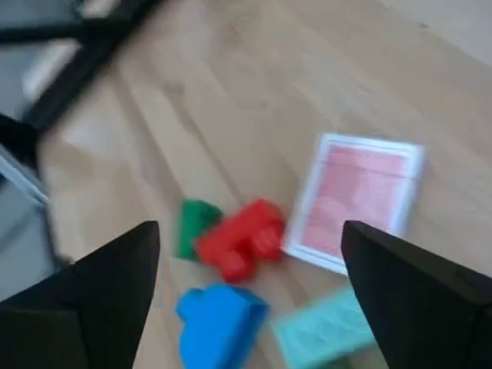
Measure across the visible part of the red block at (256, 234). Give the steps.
Actual span ≈ 6.2 cm
Opposite edges: (212, 263), (283, 218)
Apparent span = √((283 − 212)² + (263 − 218)²) = 84 px
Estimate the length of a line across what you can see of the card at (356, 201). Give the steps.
Actual span ≈ 6.6 cm
Opposite edges: (305, 184), (405, 218)
Apparent span = √((405 − 305)² + (218 − 184)²) = 106 px
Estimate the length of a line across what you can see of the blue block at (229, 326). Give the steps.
Actual span ≈ 5.3 cm
Opposite edges: (184, 326), (260, 326)
Apparent span = 260 − 184 = 76 px
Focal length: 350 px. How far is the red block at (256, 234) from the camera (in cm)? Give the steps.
Depth = focal length × actual span ÷ apparent span = 350 × 6.2 ÷ 84 = 25.8 cm
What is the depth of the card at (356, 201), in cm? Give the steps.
Depth = focal length × actual span ÷ apparent span = 350 × 6.6 ÷ 106 = 21.8 cm
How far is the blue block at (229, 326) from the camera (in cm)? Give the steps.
Depth = focal length × actual span ÷ apparent span = 350 × 5.3 ÷ 76 = 24.4 cm
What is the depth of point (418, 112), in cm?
23.9
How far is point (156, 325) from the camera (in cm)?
30.6
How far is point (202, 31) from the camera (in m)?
0.40
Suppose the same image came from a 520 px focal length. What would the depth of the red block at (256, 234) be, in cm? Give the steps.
Depth = focal length × actual span ÷ apparent span = 520 × 6.2 ÷ 84 = 38.4 cm
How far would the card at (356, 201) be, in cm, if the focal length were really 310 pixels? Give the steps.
Depth = focal length × actual span ÷ apparent span = 310 × 6.6 ÷ 106 = 19.3 cm
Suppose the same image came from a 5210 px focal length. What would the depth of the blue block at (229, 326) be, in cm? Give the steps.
Depth = focal length × actual span ÷ apparent span = 5210 × 5.3 ÷ 76 = 363.3 cm
